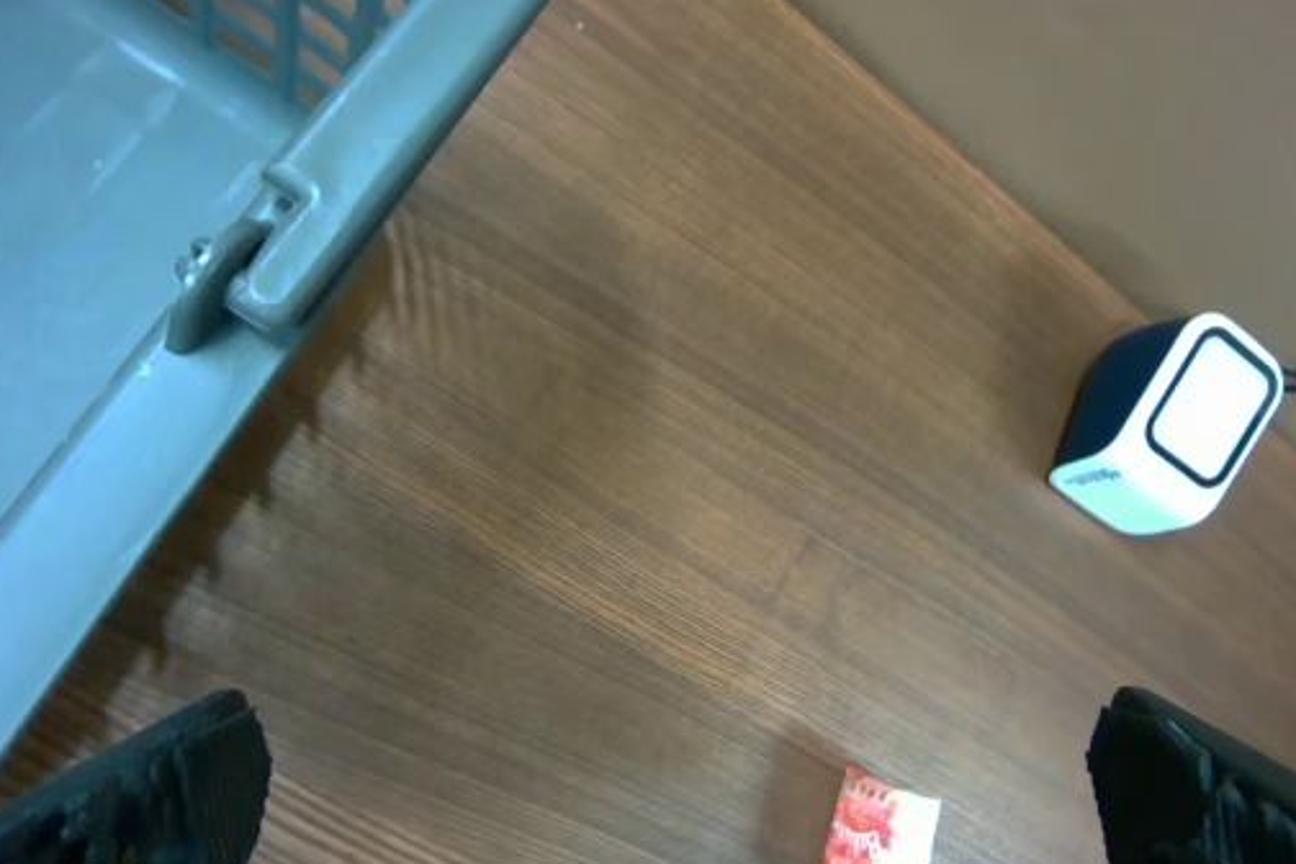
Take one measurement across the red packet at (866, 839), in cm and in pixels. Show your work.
Actual size ≈ 5.1 cm
Edges: (832, 832), (930, 852)
Size in the image = sqrt((930 - 832)^2 + (852 - 832)^2) = 100 px
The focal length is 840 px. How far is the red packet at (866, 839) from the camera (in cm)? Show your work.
Depth = focal length * actual size / size in the image = 840 * 5.1 / 100 = 42.8 cm
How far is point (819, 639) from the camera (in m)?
0.459
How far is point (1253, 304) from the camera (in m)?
0.549
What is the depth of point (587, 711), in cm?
40.6
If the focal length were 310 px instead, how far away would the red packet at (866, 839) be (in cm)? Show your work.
Depth = focal length * actual size / size in the image = 310 * 5.1 / 100 = 15.8 cm
